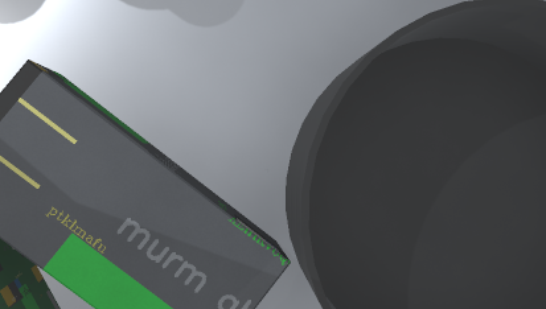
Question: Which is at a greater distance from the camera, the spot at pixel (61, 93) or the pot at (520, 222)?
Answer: the pot at (520, 222)

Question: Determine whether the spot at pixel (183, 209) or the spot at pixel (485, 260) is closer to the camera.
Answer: the spot at pixel (183, 209)

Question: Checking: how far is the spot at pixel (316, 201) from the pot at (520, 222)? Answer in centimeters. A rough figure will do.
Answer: 10 cm

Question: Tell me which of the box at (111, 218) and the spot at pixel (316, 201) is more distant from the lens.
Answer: the spot at pixel (316, 201)

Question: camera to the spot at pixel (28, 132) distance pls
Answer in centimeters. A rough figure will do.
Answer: 34 cm

